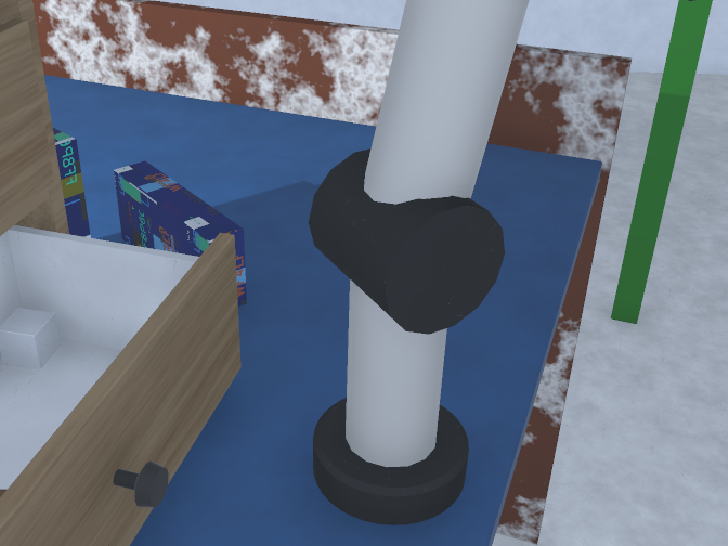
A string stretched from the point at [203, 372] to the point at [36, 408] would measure 140 mm.
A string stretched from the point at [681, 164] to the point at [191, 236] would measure 2280 mm.
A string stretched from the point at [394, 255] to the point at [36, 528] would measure 236 mm.
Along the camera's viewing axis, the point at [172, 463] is 620 mm out.
